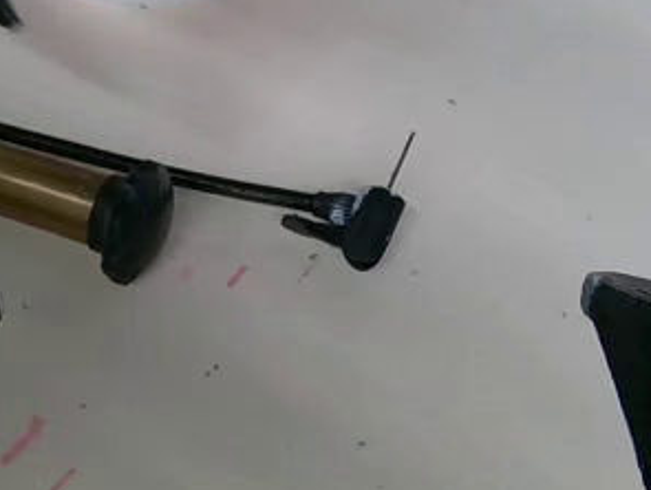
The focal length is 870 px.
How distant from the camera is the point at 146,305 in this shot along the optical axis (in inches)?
12.00

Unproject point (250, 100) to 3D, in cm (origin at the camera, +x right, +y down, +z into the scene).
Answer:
(-3.3, -6.1, 36.6)

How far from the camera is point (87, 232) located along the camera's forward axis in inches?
11.49

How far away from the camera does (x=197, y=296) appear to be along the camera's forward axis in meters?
0.310

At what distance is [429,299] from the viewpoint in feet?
1.041

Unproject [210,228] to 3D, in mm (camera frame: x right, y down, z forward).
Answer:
(-44, -6, 328)

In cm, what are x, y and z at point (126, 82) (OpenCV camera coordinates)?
(-8.6, -7.0, 36.4)

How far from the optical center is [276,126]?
358 millimetres

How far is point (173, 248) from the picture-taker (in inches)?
12.61

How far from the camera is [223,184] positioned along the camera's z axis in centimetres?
33.0

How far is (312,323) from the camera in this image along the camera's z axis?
0.308 m

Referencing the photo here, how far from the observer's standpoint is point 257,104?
36.5 cm

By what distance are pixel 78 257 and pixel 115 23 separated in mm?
128
